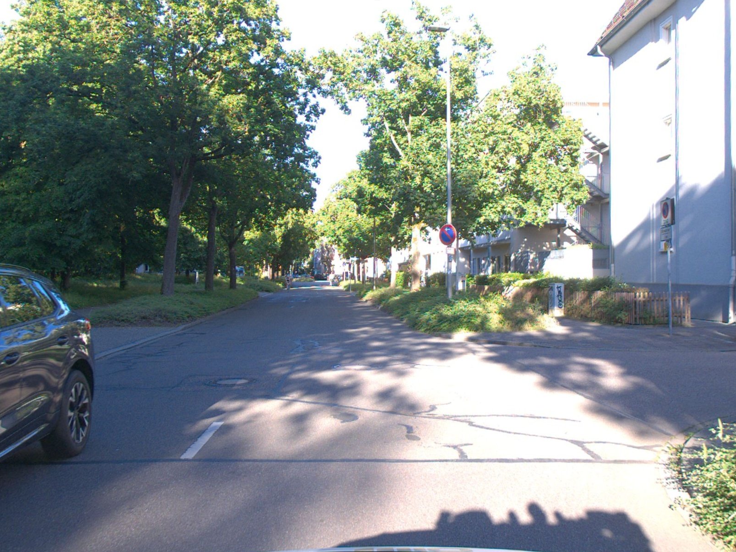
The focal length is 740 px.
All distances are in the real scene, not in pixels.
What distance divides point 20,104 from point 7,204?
29.1 ft

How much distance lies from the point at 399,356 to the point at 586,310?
12.0 metres

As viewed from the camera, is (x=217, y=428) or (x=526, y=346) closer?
(x=217, y=428)

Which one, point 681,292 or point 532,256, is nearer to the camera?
point 681,292

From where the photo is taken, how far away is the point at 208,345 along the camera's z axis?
614 inches

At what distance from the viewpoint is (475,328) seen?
63.1ft

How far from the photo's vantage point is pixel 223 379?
10596 millimetres

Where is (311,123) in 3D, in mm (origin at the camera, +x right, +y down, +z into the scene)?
(-2357, -6068, 31056)

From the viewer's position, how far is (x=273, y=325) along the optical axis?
21.0 meters

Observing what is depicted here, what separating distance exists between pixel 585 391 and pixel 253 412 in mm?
4222

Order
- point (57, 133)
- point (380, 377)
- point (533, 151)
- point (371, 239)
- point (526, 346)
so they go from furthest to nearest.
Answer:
point (371, 239) > point (533, 151) > point (57, 133) > point (526, 346) > point (380, 377)

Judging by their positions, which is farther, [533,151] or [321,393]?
[533,151]

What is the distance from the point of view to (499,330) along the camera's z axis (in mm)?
18459

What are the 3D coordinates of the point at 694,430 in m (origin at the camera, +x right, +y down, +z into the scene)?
(3.20, 1.44, 7.26)

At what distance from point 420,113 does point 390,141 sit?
3954 millimetres

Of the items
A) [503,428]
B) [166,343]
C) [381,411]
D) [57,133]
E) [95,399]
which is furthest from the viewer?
[57,133]

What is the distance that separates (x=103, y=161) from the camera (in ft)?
98.5

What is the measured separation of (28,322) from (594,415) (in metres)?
5.57

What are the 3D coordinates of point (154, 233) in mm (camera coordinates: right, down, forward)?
(-13842, -2604, 48189)

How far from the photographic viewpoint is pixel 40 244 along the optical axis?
101ft

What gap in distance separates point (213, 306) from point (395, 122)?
13585 mm

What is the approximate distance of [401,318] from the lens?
2473 centimetres

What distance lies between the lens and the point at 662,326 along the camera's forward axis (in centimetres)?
1850
